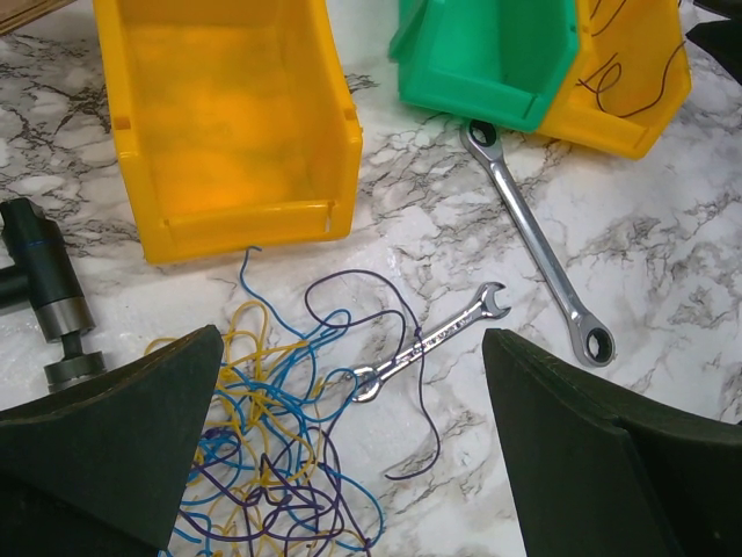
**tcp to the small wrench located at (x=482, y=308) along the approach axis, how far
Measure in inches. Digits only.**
5.0

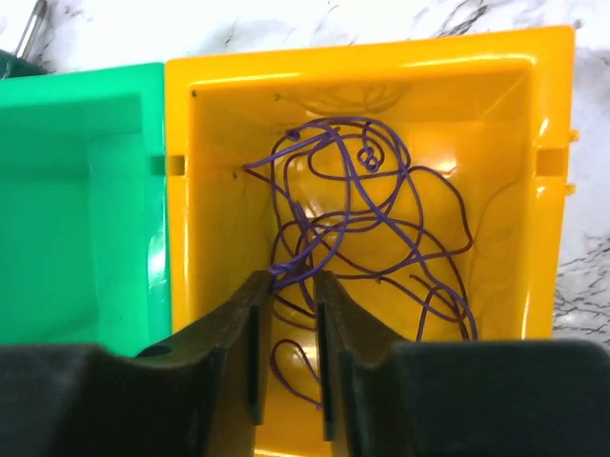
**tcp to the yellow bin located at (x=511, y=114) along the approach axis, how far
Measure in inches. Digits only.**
0.7

